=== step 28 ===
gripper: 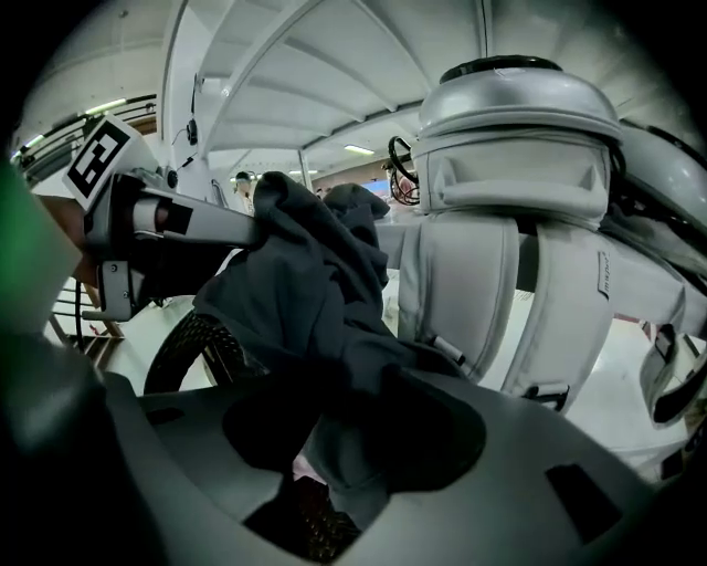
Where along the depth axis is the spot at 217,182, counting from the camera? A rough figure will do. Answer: Approx. 0.53 m.
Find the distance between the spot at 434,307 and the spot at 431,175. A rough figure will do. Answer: Approx. 0.14 m.
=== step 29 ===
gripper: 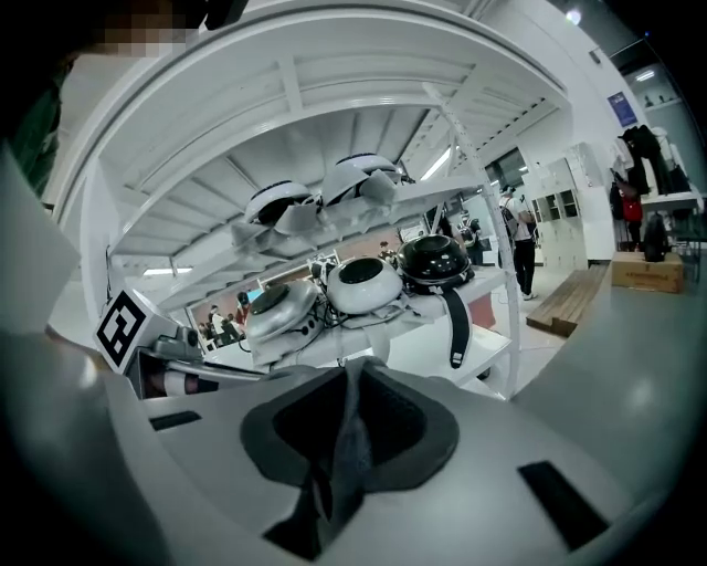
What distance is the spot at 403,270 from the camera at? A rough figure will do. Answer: Approx. 0.77 m.
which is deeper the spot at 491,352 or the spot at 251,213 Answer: The spot at 491,352.
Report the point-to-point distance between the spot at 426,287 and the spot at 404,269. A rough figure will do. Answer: Approx. 0.15 m.
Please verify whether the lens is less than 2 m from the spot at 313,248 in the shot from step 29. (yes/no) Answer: Yes.
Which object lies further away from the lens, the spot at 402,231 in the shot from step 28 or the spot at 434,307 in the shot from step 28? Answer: The spot at 402,231 in the shot from step 28.
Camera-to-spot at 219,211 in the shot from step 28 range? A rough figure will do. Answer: Approx. 0.09 m.
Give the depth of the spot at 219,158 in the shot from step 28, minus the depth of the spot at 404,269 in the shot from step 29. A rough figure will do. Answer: 1.59 m.
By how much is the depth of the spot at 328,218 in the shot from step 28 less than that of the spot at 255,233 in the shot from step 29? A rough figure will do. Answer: 0.31 m.
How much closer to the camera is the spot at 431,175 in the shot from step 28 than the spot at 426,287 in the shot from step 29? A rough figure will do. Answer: 0.48 m.
